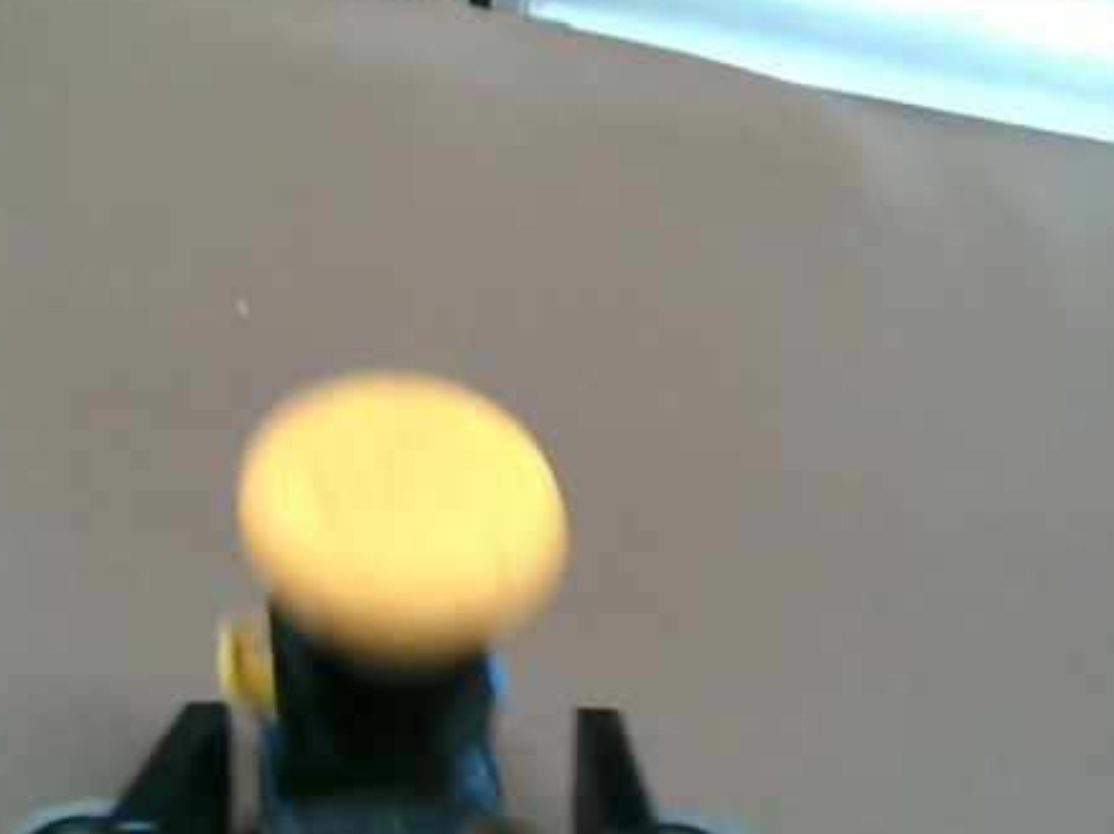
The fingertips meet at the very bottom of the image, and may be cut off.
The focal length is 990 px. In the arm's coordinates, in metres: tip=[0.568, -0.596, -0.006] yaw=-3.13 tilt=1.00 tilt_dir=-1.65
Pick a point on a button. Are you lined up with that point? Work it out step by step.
Button: at (398, 608)
Going straight down, the gripper lands at: (401, 813)
Offset right in the image: about -0.005 m
Offset up in the image: about -0.014 m (measured parallel to the ground, though from here the point appears above the landing spot)
Image right, in the arm's axes = (cos(yaw), sin(yaw)) = (cos(-3.13), sin(-3.13)) = (-1.000, -0.012)
Image up, in the arm's axes = (-sin(yaw), cos(yaw)) = (0.012, -1.000)
Move = offset right * image right + offset up * image up = -0.005 * (-1.000, -0.012) + (-0.014) * (0.012, -1.000) = (0.005, 0.014) m
Goal = tip + move = (0.568, -0.596) + (0.005, 0.014) = (0.573, -0.582) m
Length of the move = sqrt(0.005^2 + 0.014^2) = 0.015 m
Lined up (within 0.02 m)? 0.015 < 0.02, so yes
